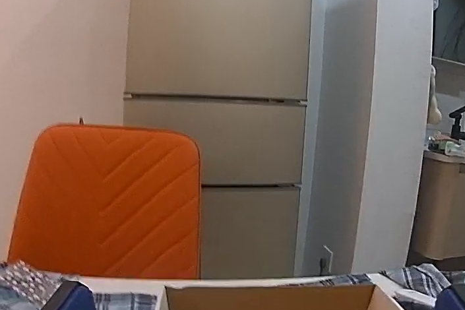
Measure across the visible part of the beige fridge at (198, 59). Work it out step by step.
Physical size ~ 50.4 cm
Edges: (128, 56), (307, 66)
Size in pixels = sqrt((307 - 128)**2 + (66 - 56)**2) = 179 px
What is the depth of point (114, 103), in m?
1.511
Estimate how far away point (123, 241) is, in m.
0.667
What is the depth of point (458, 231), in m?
1.468
